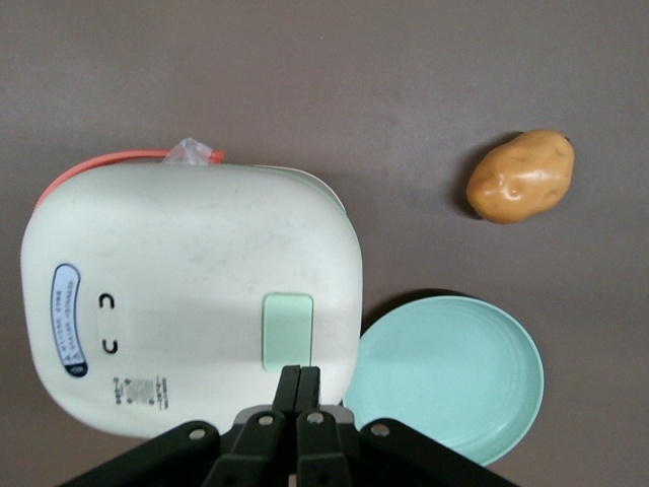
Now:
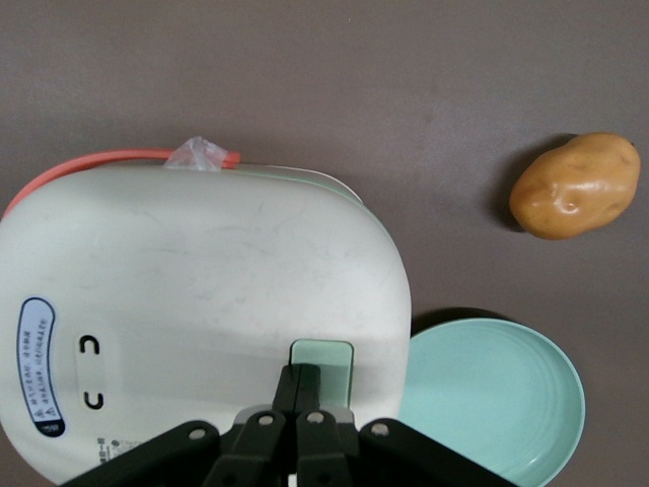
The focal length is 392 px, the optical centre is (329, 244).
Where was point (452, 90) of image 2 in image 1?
[414, 96]
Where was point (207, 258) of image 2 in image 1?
[196, 229]
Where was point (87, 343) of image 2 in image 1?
[105, 299]
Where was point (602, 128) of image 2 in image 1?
[547, 126]
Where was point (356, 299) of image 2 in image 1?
[312, 260]
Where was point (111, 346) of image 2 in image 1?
[123, 302]
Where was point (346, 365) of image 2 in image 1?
[308, 314]
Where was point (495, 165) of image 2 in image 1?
[454, 161]
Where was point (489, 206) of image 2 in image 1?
[451, 197]
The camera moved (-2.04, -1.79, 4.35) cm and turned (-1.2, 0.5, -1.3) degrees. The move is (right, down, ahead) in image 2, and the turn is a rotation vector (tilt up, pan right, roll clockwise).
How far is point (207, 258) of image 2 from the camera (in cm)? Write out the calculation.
In image 1: (196, 229)
Lens distortion: small
With the camera's turn undone = (196, 229) rotated by (1.2, -0.5, 1.3) degrees = (192, 218)
Shift in y = 218 - 258 = -40 px
Pixels from centre = 218 - 244 = -26 px
Depth = (focal length * move down - pixels from centre * move ahead) / shift = (392 * (-1.79) - (-26) * 4.35) / (-40) = (-701.68 - (-113.1)) / (-40) = -588.58 / (-40) = 14.7 cm
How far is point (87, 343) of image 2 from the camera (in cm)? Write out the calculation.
In image 1: (105, 299)
Lens distortion: small
With the camera's turn undone = (105, 299) rotated by (1.2, -0.5, 1.3) degrees = (100, 286)
Shift in y = 286 - 343 = -57 px
Pixels from centre = 286 - 244 = 42 px
Depth = (focal length * move down - pixels from centre * move ahead) / shift = (392 * (-1.79) - 42 * 4.35) / (-57) = (-701.68 - 182.7) / (-57) = -884.38 / (-57) = 15.5 cm
